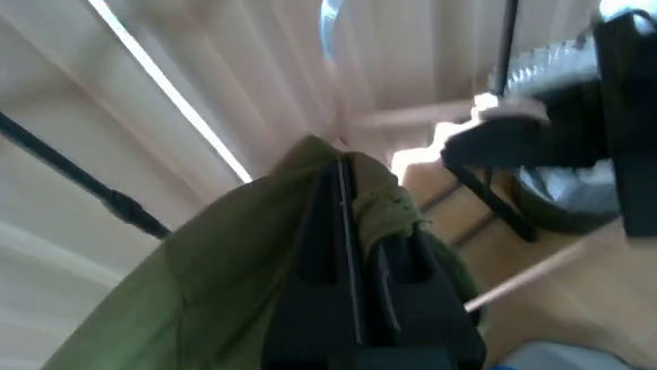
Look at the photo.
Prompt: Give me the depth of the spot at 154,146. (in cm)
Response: 80.4 cm

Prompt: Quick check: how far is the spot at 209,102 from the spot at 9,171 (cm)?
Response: 37.9 cm

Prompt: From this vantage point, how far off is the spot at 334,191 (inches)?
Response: 3.9 in

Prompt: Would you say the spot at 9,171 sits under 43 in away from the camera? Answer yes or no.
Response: yes

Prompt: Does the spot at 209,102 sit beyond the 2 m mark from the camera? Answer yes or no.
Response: no

